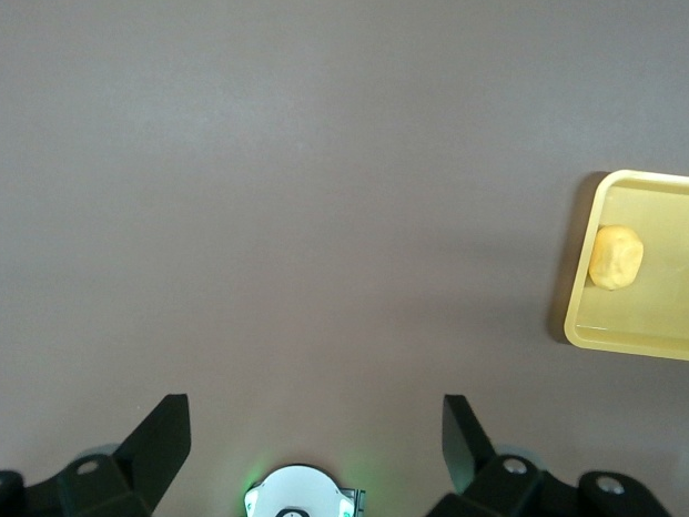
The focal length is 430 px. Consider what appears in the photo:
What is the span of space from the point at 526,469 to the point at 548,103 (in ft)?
1.971

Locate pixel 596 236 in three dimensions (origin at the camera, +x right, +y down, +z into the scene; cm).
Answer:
(35.6, -3.1, 60.5)

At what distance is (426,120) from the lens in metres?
0.601

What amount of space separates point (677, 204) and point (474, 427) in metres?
0.657

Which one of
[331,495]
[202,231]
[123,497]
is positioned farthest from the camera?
[331,495]

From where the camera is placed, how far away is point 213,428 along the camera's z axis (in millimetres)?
708

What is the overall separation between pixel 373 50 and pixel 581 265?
423 millimetres

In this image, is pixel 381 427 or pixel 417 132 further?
pixel 381 427

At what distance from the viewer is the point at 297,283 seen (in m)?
0.655

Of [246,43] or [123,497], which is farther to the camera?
[246,43]

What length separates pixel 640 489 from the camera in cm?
9.6

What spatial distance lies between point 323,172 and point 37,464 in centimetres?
70.9

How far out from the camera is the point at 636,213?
608 mm

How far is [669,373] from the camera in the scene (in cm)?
64.6

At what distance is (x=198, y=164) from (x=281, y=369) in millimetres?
339

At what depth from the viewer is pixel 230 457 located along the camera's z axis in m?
0.716

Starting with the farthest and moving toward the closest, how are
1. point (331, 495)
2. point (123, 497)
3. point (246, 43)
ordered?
point (331, 495)
point (246, 43)
point (123, 497)

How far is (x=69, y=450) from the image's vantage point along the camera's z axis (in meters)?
0.733

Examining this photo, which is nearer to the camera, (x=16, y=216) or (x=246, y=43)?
(x=246, y=43)

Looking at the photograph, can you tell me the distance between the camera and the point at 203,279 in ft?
2.175

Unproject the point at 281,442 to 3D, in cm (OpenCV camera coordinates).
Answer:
(-10.4, 30.3, 70.5)

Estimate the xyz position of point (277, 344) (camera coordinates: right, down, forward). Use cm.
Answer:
(-10.5, 13.5, 67.4)

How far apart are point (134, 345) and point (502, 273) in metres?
0.587
